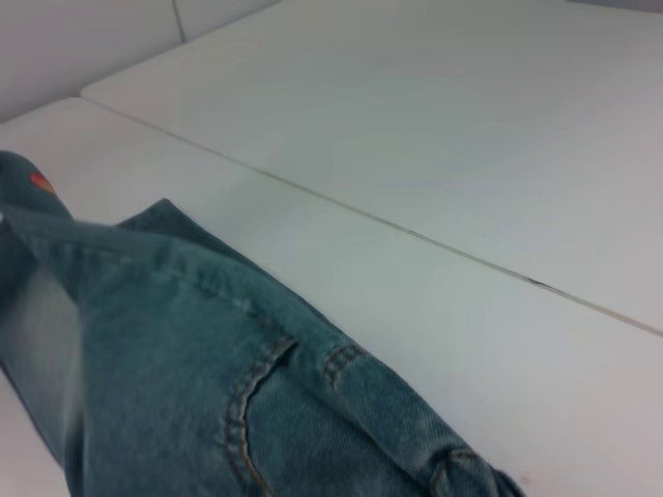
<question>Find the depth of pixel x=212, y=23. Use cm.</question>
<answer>102.2 cm</answer>
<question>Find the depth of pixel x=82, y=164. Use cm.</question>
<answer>71.2 cm</answer>
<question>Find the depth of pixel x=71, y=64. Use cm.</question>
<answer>88.8 cm</answer>
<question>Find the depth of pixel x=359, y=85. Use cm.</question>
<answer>79.2 cm</answer>
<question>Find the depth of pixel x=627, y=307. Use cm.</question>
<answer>43.5 cm</answer>
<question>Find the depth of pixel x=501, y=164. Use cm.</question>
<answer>60.3 cm</answer>
